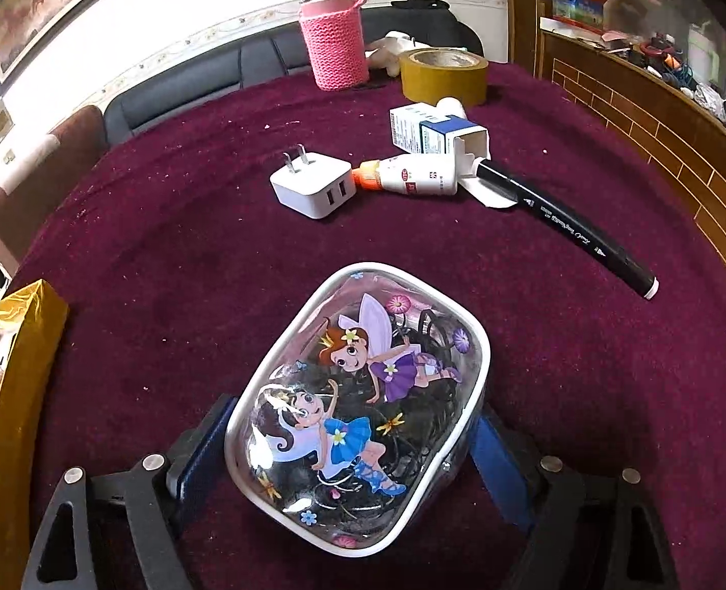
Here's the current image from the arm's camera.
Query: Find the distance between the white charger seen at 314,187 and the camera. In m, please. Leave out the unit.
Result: 0.182
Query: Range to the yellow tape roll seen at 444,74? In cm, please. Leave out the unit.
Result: 26.9
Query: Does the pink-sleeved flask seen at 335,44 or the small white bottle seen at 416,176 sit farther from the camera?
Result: pink-sleeved flask
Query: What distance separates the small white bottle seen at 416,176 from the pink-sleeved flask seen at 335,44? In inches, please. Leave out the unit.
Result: 11.7
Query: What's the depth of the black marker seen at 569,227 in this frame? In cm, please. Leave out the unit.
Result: 15.9
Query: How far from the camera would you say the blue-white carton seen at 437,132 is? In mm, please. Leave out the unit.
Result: 190
